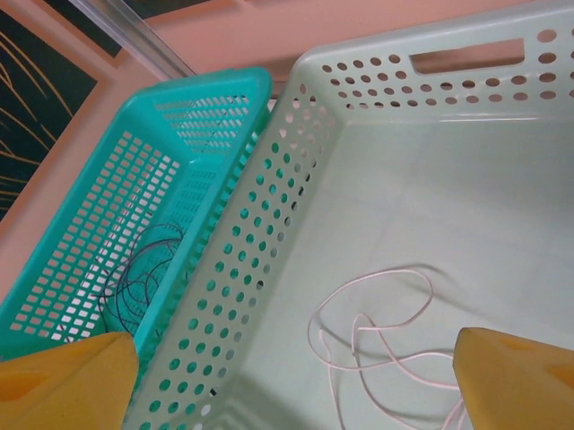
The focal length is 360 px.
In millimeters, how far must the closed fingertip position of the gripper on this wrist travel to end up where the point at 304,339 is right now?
187

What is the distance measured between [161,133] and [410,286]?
1.147 feet

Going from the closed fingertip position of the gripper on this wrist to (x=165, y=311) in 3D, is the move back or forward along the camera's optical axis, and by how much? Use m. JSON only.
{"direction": "forward", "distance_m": 0.133}

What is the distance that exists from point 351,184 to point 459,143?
3.54 inches

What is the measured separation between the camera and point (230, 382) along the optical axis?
11.12 inches

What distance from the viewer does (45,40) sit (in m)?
0.486

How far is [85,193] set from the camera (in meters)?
0.407

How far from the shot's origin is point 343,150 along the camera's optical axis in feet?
1.078

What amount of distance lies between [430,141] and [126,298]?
373 mm

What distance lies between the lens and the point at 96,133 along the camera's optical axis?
55.6 cm

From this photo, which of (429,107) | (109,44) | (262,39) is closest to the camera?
(429,107)

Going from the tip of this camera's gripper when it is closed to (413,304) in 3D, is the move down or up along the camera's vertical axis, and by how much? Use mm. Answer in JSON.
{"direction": "down", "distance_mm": 23}

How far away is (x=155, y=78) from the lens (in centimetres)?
59.3

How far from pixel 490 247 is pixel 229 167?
0.178 meters

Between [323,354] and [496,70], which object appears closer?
[496,70]

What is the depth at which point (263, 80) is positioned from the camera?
0.874 feet

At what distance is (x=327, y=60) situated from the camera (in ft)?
0.925

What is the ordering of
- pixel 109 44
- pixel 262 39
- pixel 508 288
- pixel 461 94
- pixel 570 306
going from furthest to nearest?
1. pixel 109 44
2. pixel 262 39
3. pixel 461 94
4. pixel 508 288
5. pixel 570 306

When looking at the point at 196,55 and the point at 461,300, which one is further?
the point at 196,55

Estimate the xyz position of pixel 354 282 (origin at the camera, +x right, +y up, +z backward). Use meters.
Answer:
(0.051, -0.048, -0.267)

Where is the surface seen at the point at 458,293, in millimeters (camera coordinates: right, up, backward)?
(109, -47, -223)

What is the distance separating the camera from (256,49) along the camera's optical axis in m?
0.437

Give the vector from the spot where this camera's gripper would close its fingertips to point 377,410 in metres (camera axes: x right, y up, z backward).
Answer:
(0.055, -0.087, -0.128)

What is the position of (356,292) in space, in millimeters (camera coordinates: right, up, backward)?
(52, -55, -263)

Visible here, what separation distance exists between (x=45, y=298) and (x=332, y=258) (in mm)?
328

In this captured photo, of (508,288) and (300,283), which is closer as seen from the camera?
(508,288)

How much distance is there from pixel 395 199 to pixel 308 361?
0.140 m
